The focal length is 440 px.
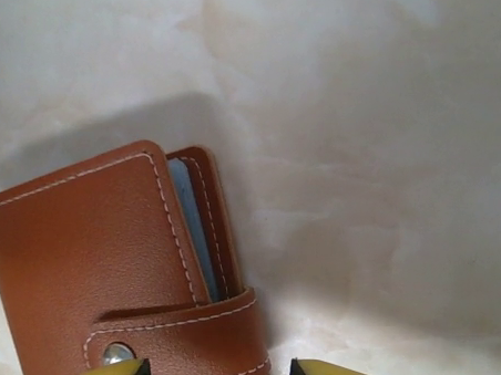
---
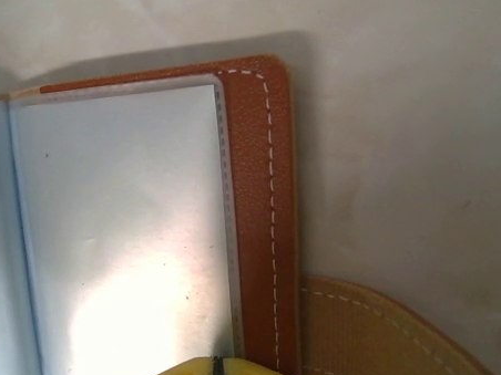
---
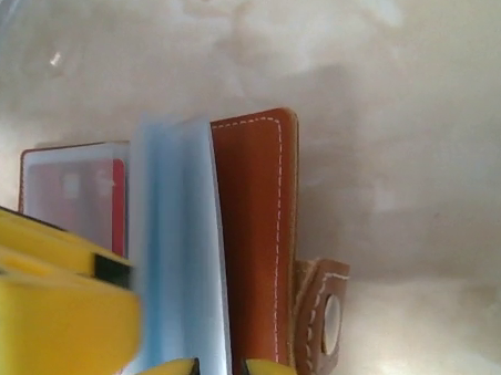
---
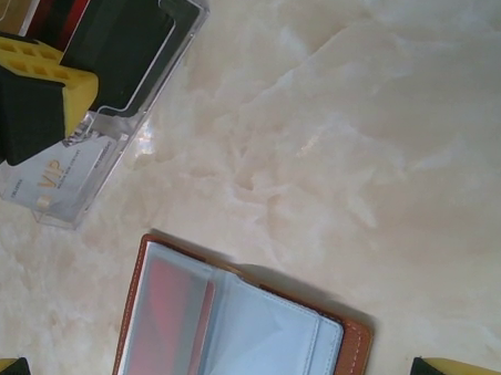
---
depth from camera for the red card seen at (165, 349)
24.1 cm

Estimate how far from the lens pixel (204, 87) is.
26.8 cm

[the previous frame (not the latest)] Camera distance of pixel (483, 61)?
11.8 cm

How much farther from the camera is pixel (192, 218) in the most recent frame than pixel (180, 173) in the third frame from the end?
17.2 cm

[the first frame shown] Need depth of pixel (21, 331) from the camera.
12.2 cm

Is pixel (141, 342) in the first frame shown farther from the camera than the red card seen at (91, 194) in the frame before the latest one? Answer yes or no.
no

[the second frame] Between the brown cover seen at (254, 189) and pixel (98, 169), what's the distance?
3.7 cm

